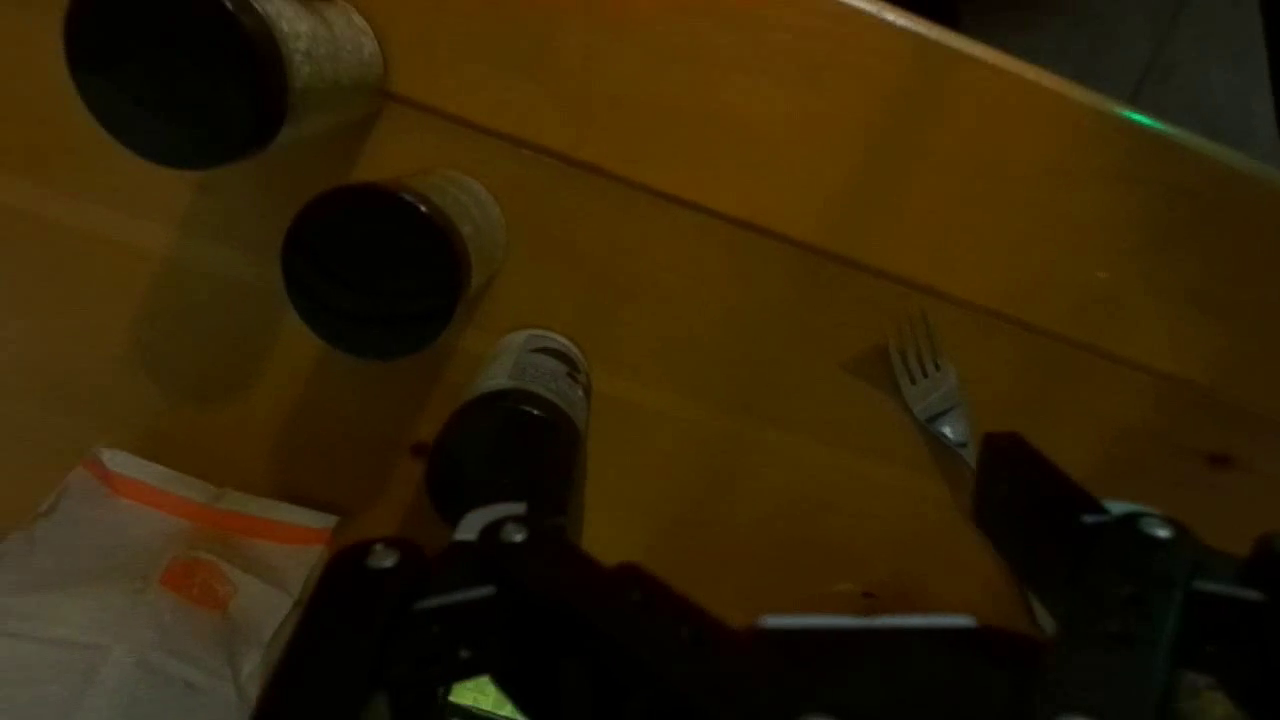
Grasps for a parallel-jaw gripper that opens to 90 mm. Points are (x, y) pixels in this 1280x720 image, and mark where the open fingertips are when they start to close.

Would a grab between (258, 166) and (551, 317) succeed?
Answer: No

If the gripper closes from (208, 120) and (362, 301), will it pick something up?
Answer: No

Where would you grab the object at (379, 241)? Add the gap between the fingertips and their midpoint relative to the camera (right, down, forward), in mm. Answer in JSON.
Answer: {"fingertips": [[334, 149], [471, 351]], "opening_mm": 67, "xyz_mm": [-68, -31, 210]}

